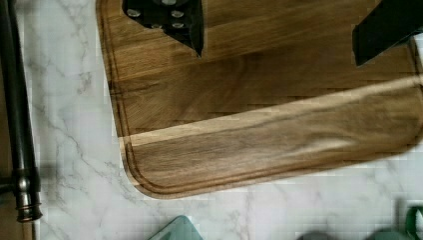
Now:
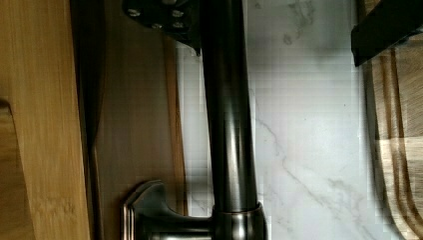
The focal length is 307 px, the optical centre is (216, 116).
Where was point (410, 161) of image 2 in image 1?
[134, 146]
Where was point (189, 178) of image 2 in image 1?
hidden
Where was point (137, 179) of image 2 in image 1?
out of view
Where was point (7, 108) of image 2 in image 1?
out of view
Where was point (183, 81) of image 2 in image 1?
hidden
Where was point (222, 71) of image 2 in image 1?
[13, 110]
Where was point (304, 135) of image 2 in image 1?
[90, 140]
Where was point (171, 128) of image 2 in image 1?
hidden
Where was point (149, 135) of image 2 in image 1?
out of view
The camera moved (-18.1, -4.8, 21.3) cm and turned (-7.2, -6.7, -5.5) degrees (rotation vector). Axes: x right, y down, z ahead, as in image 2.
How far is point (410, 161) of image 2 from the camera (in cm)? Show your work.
Same point in image 1: (134, 146)
Lens distortion: small
Corrected for the turn = (134, 146) rotated by (7.2, 6.7, 5.5) degrees = (171, 101)
Shift in x = 171 - 410 = -239 px
Pixels from centre = 171 - 216 = -45 px
Depth = (focal length · move right - pixels from centre · move ahead) / shift = (307 · (-18.1) - (-45) · 21.3) / (-239) = (-5556.7 - (-958.5)) / (-239) = -4598.2 / (-239) = 19.2 cm
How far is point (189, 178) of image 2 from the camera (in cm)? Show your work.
Same point in image 1: hidden, so can't triangulate
Depth ≈ 23.3 cm
